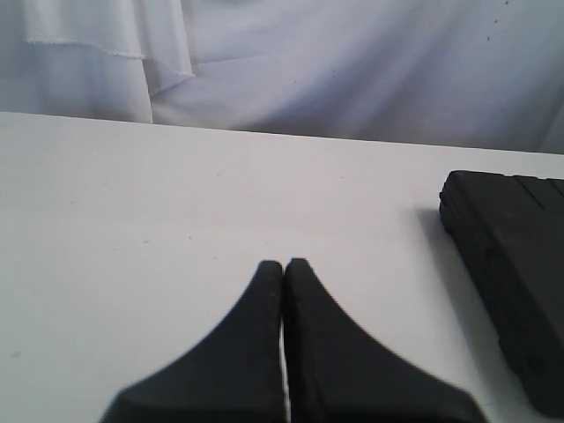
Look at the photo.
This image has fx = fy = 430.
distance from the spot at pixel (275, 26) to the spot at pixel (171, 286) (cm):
56
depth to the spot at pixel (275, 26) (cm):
79
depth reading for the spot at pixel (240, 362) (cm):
7
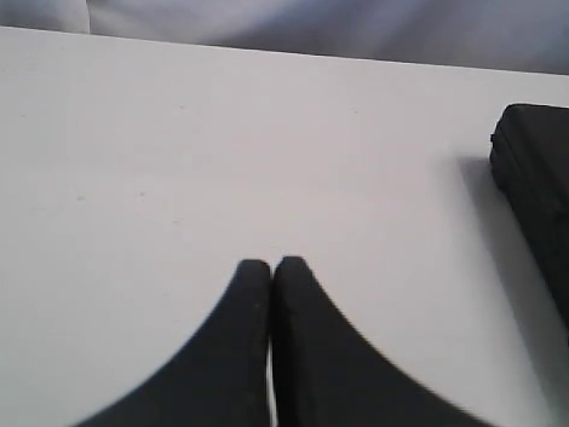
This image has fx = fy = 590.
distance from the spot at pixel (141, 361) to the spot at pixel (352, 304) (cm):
13
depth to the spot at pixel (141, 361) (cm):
32
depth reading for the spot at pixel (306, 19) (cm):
82
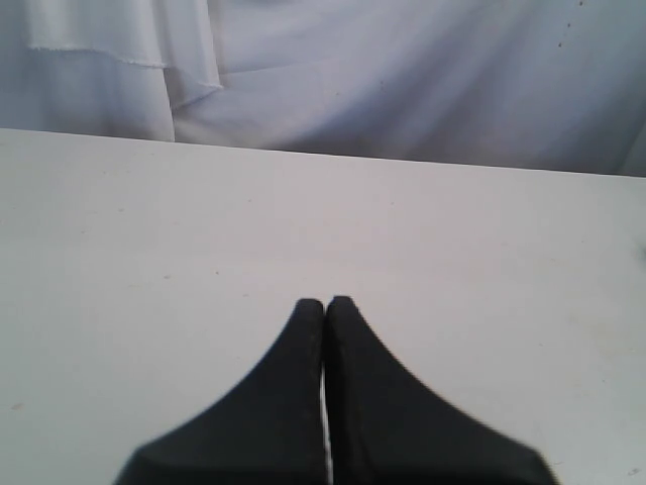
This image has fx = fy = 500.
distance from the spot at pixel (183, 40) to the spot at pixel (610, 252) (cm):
66
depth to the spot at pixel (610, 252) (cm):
50
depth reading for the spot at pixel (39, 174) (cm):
58
